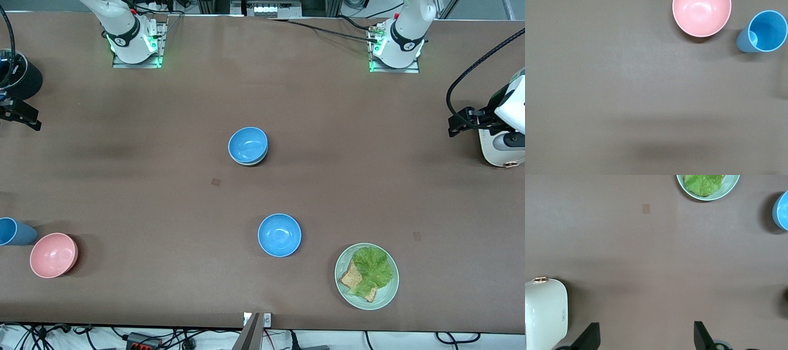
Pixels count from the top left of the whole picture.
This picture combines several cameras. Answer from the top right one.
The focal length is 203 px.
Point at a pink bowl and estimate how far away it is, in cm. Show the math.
Location: (701, 9)
Edges: (672, 11), (730, 11)
Apparent size = 730 − 672 = 58 px
Actual size ≈ 13.4 cm
Distance = focal length × actual size ÷ apparent size = 203 × 13.4 ÷ 58 = 46.9 cm
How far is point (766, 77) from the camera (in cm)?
53.6
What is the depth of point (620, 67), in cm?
53.4
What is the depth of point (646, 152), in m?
0.565
